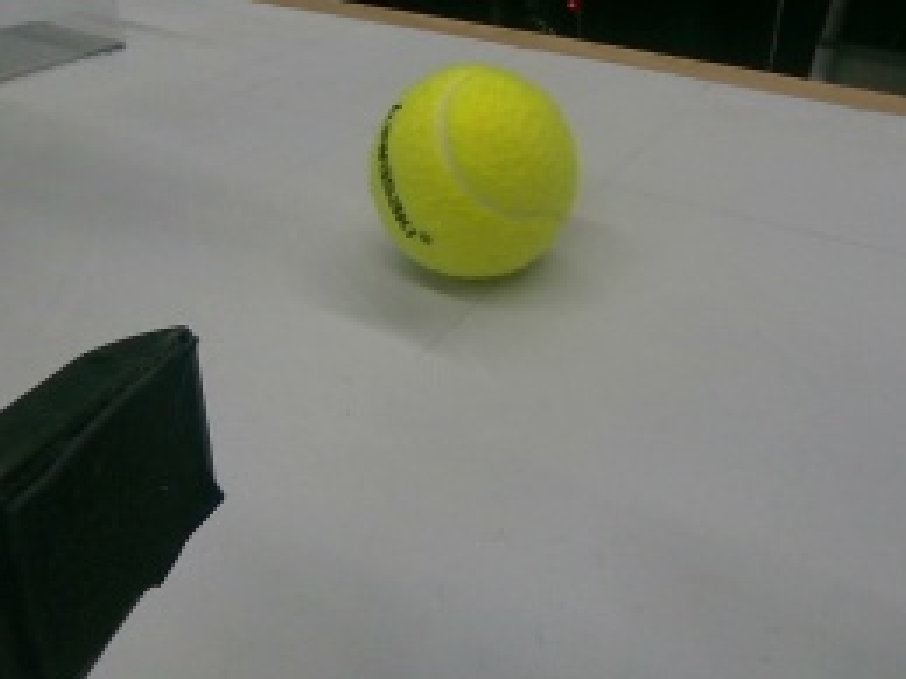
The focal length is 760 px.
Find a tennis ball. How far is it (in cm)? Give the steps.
Position in the image: (473, 166)
Edges: (473, 64), (473, 278)
Size in the image = 278 − 64 = 214 px
Actual size ≈ 6.3 cm
Depth = focal length × actual size ÷ size in the image = 760 × 6.3 ÷ 214 = 22.4 cm
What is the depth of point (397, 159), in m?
0.220
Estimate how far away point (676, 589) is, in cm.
16.3
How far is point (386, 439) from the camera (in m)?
0.196
